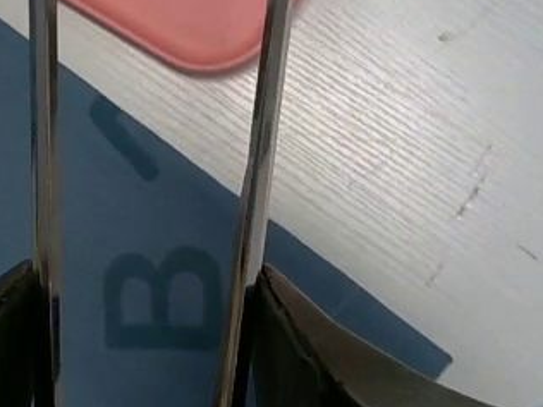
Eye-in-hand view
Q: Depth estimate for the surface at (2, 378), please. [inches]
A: 4.1
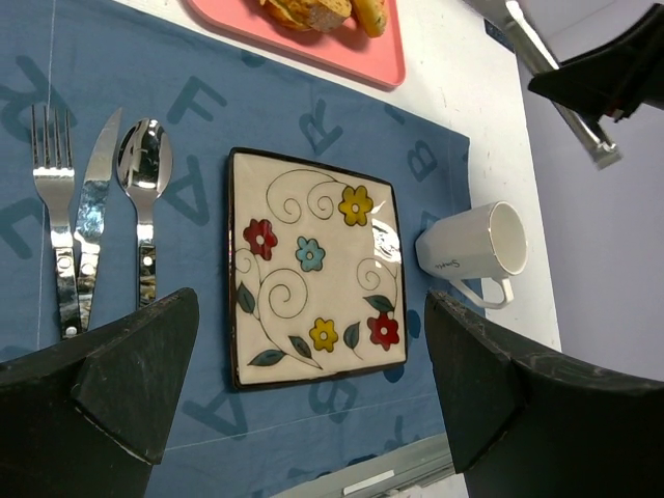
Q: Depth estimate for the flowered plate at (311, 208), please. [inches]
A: 16.4
